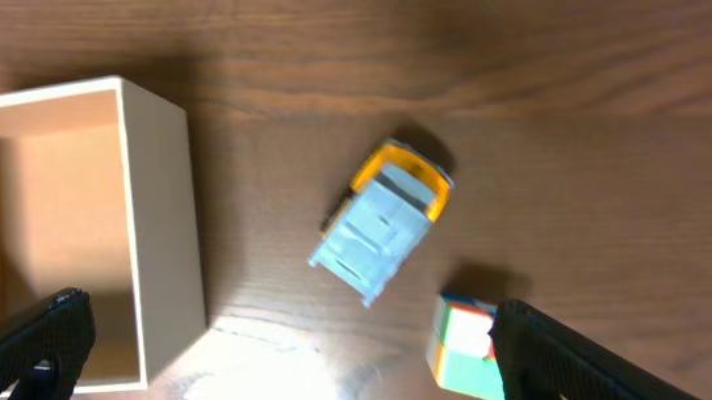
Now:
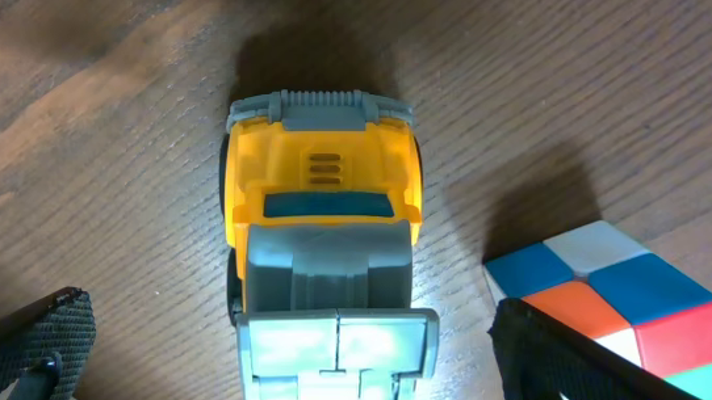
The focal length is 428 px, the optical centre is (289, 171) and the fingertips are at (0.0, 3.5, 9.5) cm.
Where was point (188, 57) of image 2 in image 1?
[380, 116]
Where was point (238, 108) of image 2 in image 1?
[394, 140]
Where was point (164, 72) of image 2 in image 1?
[366, 115]
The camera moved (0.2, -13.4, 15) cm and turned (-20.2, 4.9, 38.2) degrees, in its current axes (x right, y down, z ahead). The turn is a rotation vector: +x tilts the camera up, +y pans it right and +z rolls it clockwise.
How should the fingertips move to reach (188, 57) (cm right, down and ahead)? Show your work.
Same point in image 1: (380, 116)
Lens distortion: small
Corrected for the turn = (380, 116) rotated by (20.2, -4.9, -38.2) degrees = (241, -79)
Parallax in y = -79 - 57 = -136 px
Pixels from centre = -79 - 171 = -250 px
Depth = (focal length * move down - pixels from centre * move ahead) / parallax = (428 * (-13.4) - (-250) * 15) / (-136) = (-5735.2 - (-3750)) / (-136) = -1985.2 / (-136) = 14.6 cm
Right of the camera = (x - centre x) * depth / focal length = (188 - 289) * 14.6 / 428 = -3.4 cm
Down from the camera = (y - centre y) * depth / focal length = (57 - 171) * 14.6 / 428 = -3.9 cm
Offset = (right, down, depth) - fingertips = (-3.4, -3.9, 14.6) - (0.0, 3.5, 9.5) = (-3.4, -7.4, 5.1) cm
Between the fingers? no
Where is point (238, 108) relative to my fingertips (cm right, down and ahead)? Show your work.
Same point in image 1: (394, 140)
Lens distortion: small
Corrected for the turn = (394, 140) rotated by (20.2, -4.9, -38.2) degrees = (270, -64)
Parallax in y = -64 - 108 = -172 px
Pixels from centre = -64 - 171 = -235 px
Depth = (focal length * move down - pixels from centre * move ahead) / parallax = (428 * (-13.4) - (-235) * 15) / (-172) = (-5735.2 - (-3525)) / (-172) = -2210.2 / (-172) = 12.8 cm
Right of the camera = (x - centre x) * depth / focal length = (238 - 289) * 12.8 / 428 = -1.5 cm
Down from the camera = (y - centre y) * depth / focal length = (108 - 171) * 12.8 / 428 = -1.9 cm
Offset = (right, down, depth) - fingertips = (-1.5, -1.9, 12.8) - (0.0, 3.5, 9.5) = (-1.5, -5.4, 3.3) cm
Between the fingers? no
